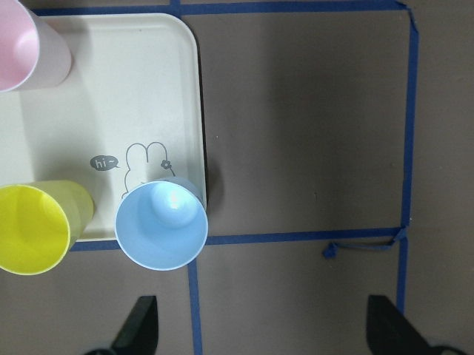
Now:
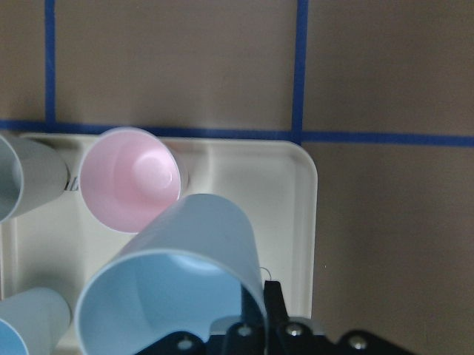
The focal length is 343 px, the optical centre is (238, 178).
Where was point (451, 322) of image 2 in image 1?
[332, 178]
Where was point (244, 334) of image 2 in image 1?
on the gripper
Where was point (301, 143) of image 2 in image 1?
[180, 16]
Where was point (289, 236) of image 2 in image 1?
[178, 109]
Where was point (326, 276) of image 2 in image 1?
[216, 145]
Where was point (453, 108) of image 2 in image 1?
out of view
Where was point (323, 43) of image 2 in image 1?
out of view
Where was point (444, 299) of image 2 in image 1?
[325, 157]
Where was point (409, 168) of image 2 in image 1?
[283, 34]
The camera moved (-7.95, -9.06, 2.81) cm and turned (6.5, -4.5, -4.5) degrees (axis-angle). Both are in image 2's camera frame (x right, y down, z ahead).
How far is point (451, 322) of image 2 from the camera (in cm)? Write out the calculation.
Same point in image 1: (332, 178)
Lens distortion: small
With the camera's turn undone = (332, 178) rotated by (-6.5, 4.5, 4.5) degrees = (361, 226)
Shift in y = 226 − 322 = -96 px
Pixels from centre = 226 − 178 = 48 px
Depth = (focal length × move down − pixels from centre × move ahead) / shift = (343 × (-9.06) − 48 × 2.81) / (-96) = (-3107.58 − 134.88) / (-96) = -3242.46 / (-96) = 33.8 cm
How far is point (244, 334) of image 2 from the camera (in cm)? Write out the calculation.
Same point in image 1: it moves with the camera, so can't triangulate
Depth by eye ≈ 11.1 cm
